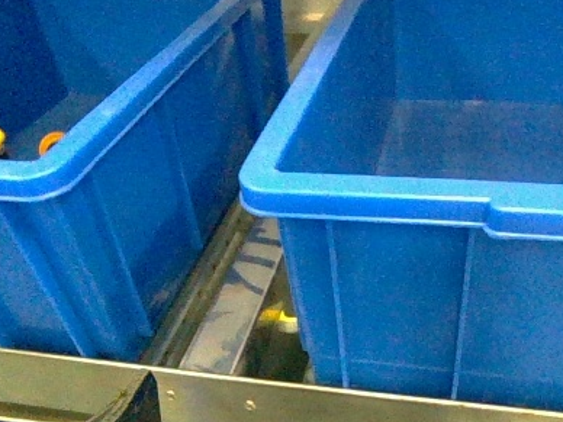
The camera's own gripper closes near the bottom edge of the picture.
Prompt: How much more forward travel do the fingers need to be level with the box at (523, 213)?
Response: 0.14m.

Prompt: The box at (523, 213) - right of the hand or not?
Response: Yes.

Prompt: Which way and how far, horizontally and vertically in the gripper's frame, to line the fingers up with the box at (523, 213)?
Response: Right 0.06m, then down 0.03m.

